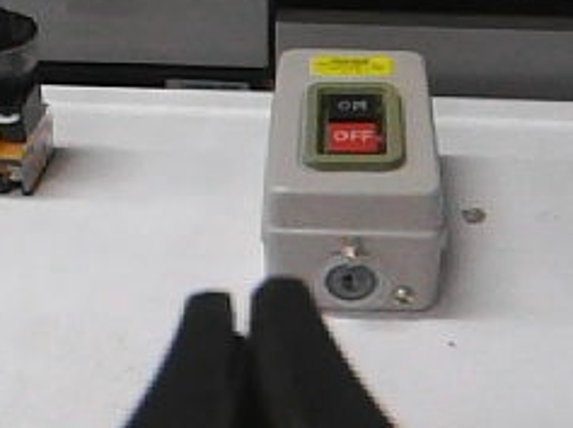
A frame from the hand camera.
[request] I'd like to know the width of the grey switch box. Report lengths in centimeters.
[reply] Looks like 5.7 cm.
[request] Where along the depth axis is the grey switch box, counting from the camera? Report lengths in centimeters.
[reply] Roughly 38.4 cm.
